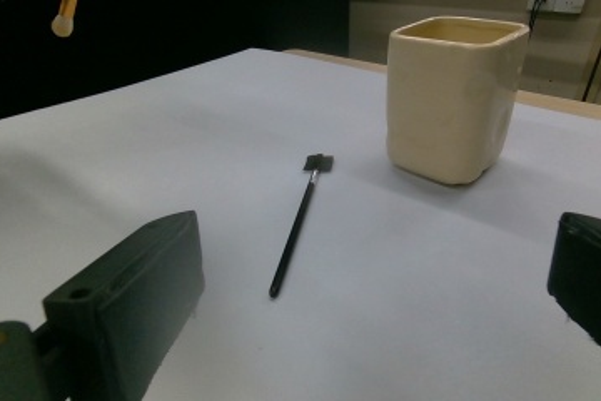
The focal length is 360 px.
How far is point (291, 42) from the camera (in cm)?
121.1
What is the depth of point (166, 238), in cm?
7.0
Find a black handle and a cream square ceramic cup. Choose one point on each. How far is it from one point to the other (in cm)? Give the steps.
Black handle: at (274, 289), depth: about 21.2 cm
Cream square ceramic cup: at (456, 54), depth: about 22.9 cm
Difference in the image plane: about 18.3 cm
Depth difference = 22.9 - 21.2 = 1.7 cm
Distance = sqrt(difference in the image plane^2 + depth difference^2) = sqrt(18.3^2 + 1.7^2) = 18.4 cm
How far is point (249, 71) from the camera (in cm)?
57.6
